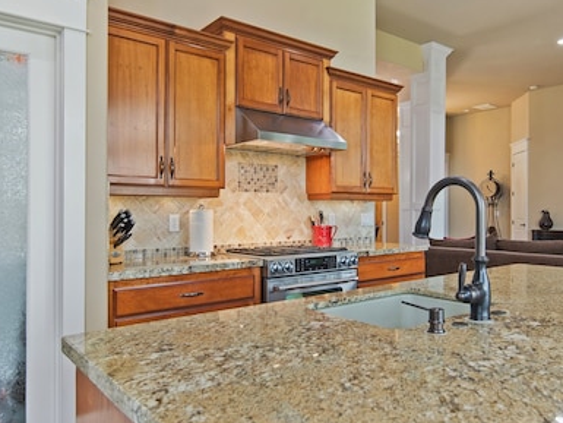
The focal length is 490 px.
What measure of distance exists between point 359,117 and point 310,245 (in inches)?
44.3

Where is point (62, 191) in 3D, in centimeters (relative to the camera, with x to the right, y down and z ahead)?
(-99, -9, 233)

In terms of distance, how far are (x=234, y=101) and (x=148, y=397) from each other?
2.61 m

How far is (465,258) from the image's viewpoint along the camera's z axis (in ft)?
14.3

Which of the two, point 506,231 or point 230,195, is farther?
point 506,231

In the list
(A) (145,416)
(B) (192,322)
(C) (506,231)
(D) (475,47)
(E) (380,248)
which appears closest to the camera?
(A) (145,416)

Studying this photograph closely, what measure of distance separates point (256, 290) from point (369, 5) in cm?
292

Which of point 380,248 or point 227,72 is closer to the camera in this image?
point 227,72

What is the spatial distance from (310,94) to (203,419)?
3143mm

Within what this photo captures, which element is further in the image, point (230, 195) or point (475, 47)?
point (475, 47)

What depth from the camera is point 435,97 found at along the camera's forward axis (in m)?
5.92

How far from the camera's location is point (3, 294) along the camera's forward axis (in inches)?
90.1

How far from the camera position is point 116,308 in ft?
8.01

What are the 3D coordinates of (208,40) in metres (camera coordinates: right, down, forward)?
(-0.44, -1.06, 3.07)

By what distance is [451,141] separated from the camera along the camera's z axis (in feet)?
35.2

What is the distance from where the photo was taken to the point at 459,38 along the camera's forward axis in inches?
236

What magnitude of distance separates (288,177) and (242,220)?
0.56 m

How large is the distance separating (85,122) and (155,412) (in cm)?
191

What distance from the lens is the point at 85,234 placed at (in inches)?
93.2

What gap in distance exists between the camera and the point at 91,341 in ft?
3.90

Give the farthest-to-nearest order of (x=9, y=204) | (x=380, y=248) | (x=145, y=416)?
(x=380, y=248), (x=9, y=204), (x=145, y=416)

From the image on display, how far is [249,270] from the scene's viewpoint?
2840 millimetres

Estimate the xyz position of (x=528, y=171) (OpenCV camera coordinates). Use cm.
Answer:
(448, -72, 848)
